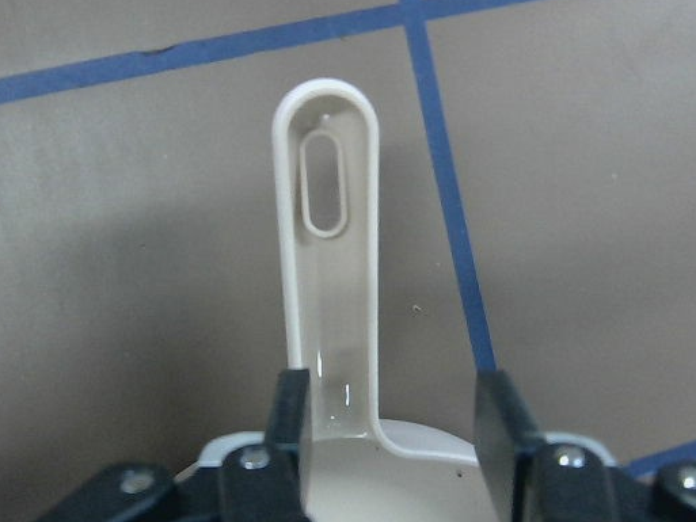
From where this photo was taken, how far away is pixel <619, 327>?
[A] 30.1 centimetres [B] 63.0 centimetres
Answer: [A] 30.1 centimetres
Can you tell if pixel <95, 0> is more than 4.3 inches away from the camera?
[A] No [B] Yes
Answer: [B] Yes
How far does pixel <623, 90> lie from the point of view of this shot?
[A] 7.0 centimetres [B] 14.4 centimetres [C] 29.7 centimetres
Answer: [C] 29.7 centimetres
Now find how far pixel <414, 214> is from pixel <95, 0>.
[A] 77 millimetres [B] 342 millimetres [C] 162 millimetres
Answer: [C] 162 millimetres
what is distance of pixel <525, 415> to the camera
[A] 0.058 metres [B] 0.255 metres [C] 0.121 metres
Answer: [C] 0.121 metres
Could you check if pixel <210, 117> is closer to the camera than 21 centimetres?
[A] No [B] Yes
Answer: [A] No
